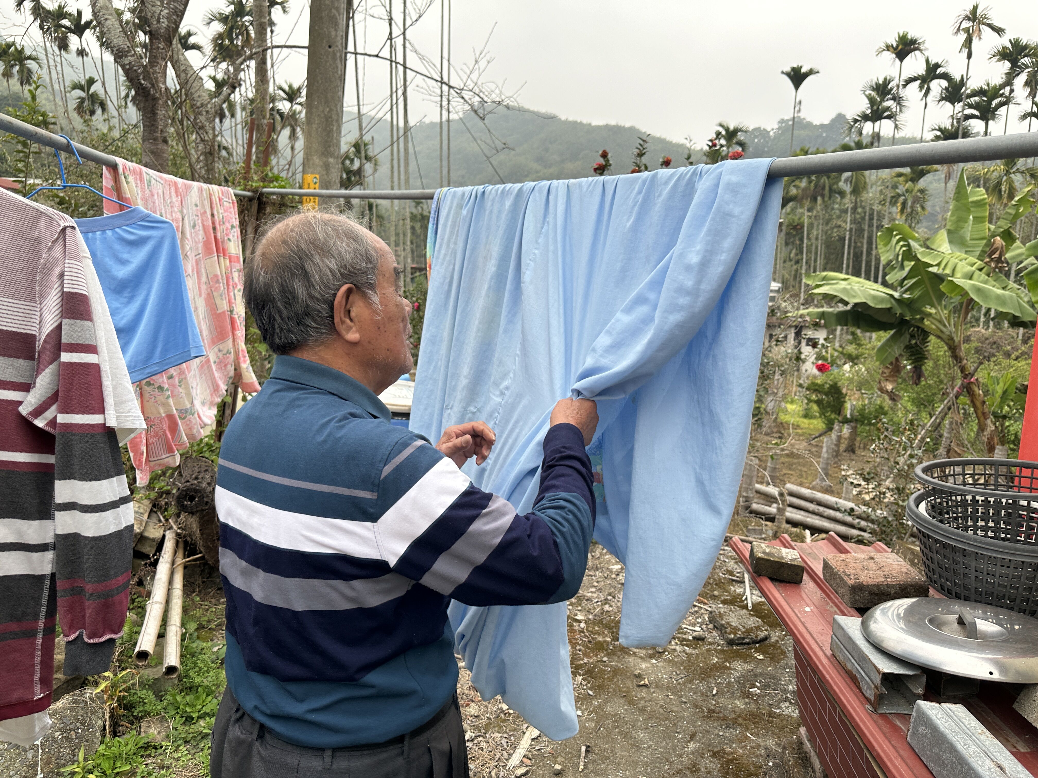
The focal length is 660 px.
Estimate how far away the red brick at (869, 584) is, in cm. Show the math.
Endpoints: (826, 582), (924, 578)
Actual span ~ 30.0 cm
Span in the image = sqrt((924 - 826)**2 + (582 - 578)**2) = 98 px
Depth = focal length * actual span / span in the image = 660 * 30.0 / 98 = 202.0 cm
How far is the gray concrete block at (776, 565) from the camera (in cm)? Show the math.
Endpoints: (749, 556), (804, 569)
Actual span ~ 20.3 cm
Span in the image = sqrt((804 - 749)**2 + (569 - 556)**2) = 57 px
Depth = focal length * actual span / span in the image = 660 * 20.3 / 57 = 235.1 cm
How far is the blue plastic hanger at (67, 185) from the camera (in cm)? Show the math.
Endpoints: (25, 195), (132, 205)
Actual span ~ 30.1 cm
Span in the image = sqrt((132 - 25)**2 + (205 - 195)**2) = 107 px
Depth = focal length * actual span / span in the image = 660 * 30.1 / 107 = 185.7 cm
